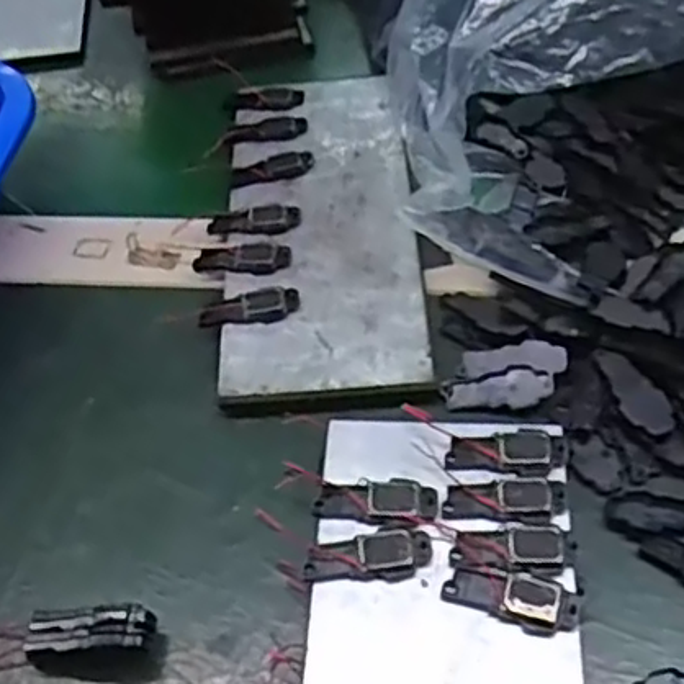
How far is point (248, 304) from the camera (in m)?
0.365
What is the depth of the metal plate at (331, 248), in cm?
39.9
